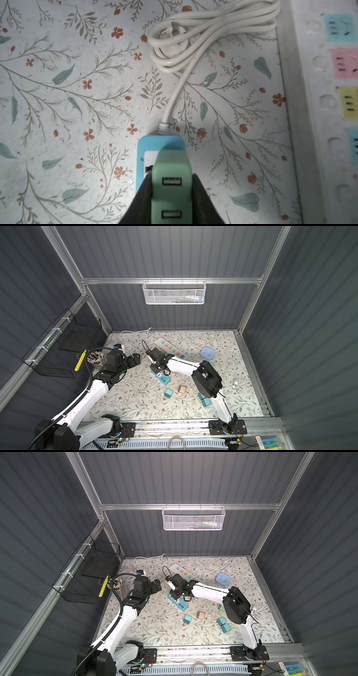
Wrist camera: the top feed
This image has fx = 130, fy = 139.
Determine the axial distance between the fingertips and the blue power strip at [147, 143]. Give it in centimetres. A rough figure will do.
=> About 4 cm along the axis.
